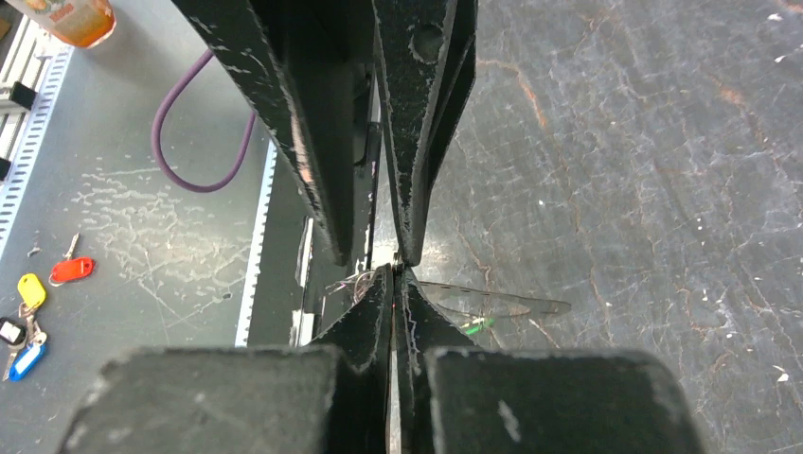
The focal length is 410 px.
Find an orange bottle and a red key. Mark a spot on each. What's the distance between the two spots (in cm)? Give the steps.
Orange bottle: pixel (79, 21), depth ≈ 53.1 cm
Red key: pixel (71, 270), depth ≈ 45.8 cm
Offset across the image ≈ 32.2 cm
Depth offset = 53.1 − 45.8 = 7.3 cm
Straight-line distance = √(offset across the image² + depth offset²) = √(32.2² + 7.3²) = 33.0 cm
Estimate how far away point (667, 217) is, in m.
0.355
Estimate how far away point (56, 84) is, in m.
0.566
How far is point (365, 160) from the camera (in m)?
0.431
